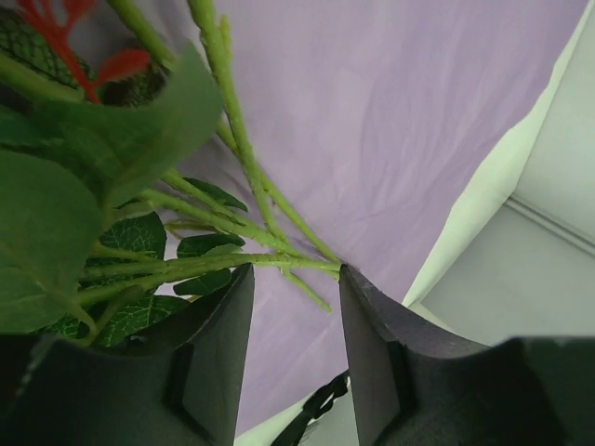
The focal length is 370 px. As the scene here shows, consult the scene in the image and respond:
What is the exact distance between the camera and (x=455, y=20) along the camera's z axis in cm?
19.7

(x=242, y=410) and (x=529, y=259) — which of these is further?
(x=529, y=259)

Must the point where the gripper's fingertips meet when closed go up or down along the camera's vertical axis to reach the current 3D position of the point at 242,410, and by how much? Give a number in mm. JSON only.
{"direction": "down", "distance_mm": 164}

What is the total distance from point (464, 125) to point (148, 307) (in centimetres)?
28.0

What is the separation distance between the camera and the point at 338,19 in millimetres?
142

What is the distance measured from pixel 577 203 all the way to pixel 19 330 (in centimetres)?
88.2

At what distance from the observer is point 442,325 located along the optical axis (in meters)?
0.837

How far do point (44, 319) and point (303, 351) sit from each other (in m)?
0.333

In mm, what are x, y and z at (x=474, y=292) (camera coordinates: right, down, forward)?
(411, 150, 855)

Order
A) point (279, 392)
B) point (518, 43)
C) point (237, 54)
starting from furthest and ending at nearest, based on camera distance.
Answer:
point (279, 392), point (518, 43), point (237, 54)

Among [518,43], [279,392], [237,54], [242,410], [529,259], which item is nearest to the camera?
[237,54]

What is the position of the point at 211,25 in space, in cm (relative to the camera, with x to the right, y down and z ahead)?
(-2.3, -5.3, 9.5)

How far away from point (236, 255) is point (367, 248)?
203 mm

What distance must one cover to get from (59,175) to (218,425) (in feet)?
0.221

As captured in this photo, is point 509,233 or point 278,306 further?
point 509,233

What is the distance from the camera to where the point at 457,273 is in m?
0.873

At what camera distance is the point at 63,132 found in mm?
57

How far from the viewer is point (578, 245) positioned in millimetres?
801

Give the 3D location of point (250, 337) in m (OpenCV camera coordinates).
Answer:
(-0.036, 0.080, 0.268)

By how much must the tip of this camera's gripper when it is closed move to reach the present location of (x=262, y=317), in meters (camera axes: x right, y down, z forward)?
(-0.025, 0.046, 0.112)

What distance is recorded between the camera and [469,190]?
492 millimetres

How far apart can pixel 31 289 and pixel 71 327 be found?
2.0 centimetres

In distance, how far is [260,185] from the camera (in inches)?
6.01

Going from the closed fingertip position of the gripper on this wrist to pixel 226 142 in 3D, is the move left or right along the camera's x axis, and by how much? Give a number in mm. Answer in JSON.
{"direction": "left", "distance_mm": 26}

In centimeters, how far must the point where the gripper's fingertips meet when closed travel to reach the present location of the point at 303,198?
6.3

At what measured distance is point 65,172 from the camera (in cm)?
6.1

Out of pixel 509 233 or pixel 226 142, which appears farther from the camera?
pixel 509 233
